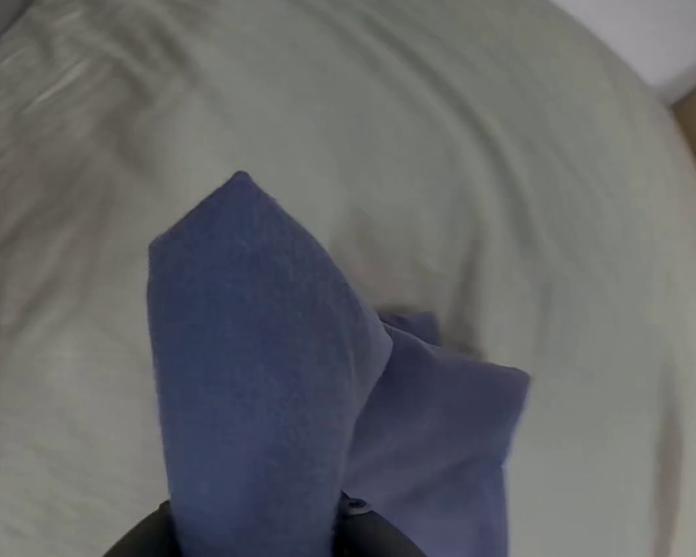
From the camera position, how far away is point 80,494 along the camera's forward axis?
0.13 metres

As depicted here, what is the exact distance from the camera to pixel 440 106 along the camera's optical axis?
311 millimetres

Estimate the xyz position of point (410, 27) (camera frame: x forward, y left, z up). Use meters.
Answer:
(0.357, -0.082, 0.276)

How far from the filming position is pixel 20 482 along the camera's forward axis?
11.7 cm

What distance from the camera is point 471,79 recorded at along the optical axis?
1.159 ft

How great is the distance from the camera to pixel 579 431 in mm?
251

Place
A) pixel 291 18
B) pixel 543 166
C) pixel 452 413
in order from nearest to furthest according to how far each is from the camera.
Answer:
1. pixel 452 413
2. pixel 291 18
3. pixel 543 166

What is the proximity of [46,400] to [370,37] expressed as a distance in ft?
1.28

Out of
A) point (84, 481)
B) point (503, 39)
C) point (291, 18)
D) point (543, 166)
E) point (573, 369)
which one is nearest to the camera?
point (84, 481)

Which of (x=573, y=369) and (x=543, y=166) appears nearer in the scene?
(x=573, y=369)

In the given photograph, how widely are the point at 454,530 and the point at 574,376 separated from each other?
15.7cm

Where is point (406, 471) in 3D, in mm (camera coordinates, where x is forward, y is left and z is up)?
(182, -35, -101)

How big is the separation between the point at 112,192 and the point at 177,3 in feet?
0.74

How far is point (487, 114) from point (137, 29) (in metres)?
0.33

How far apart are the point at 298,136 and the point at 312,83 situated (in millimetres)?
61

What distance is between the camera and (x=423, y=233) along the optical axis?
0.25 m

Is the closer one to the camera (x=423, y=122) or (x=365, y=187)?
(x=365, y=187)

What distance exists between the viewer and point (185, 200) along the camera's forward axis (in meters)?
0.20

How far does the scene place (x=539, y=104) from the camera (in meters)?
0.39

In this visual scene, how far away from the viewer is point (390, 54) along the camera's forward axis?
1.048 feet

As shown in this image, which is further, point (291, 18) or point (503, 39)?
point (503, 39)

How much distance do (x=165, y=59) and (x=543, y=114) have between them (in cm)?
39.9

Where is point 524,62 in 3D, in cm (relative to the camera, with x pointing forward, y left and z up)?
(43.4, -25.4, 29.6)
